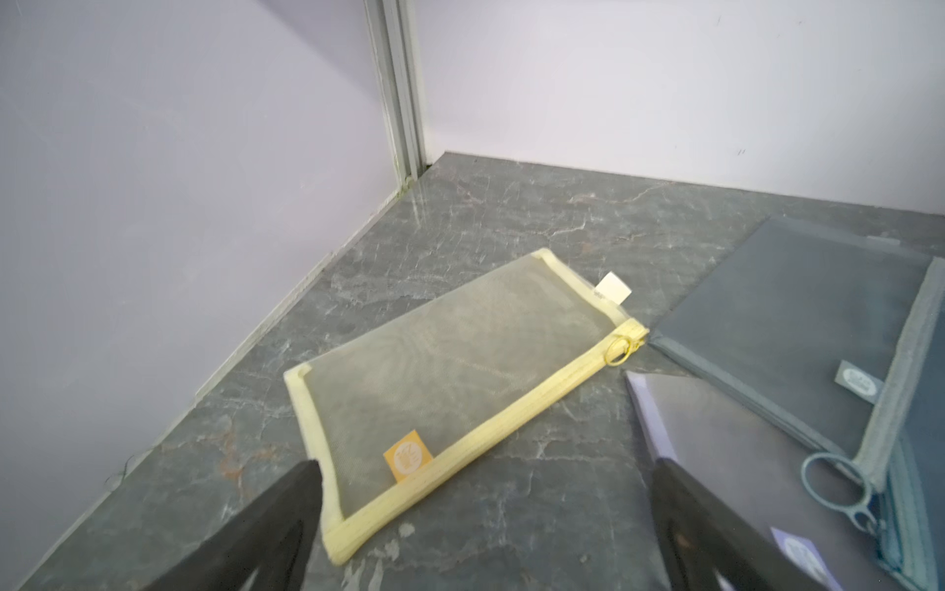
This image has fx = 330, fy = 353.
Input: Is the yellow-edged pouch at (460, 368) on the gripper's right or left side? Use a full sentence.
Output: To reach the yellow-edged pouch at (460, 368), the hand has to go left.
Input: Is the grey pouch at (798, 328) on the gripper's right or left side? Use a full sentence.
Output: To reach the grey pouch at (798, 328), the hand has to go right.
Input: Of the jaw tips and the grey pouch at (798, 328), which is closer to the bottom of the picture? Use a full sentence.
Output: The jaw tips are closer to the bottom edge than the grey pouch at (798, 328).
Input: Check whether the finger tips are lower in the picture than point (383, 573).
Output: No.
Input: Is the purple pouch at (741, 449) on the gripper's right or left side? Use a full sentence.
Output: To reach the purple pouch at (741, 449), the hand has to go right.
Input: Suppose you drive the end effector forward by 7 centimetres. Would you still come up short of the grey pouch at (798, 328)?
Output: Yes
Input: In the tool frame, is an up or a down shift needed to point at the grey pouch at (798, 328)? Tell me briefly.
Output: Move the gripper down.
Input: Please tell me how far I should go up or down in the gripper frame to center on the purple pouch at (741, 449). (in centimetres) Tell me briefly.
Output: Shift 6.6 centimetres down.
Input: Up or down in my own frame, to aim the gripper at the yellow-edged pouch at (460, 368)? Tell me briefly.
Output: Go down.
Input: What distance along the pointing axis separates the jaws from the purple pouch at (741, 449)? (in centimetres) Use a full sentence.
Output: The remaining forward travel before the fingers are even with the purple pouch at (741, 449) is 6.3 centimetres.
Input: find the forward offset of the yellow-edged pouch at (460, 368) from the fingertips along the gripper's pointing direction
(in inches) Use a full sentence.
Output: Along where the gripper points, the separation between its tips and the yellow-edged pouch at (460, 368) is 4.5 inches.
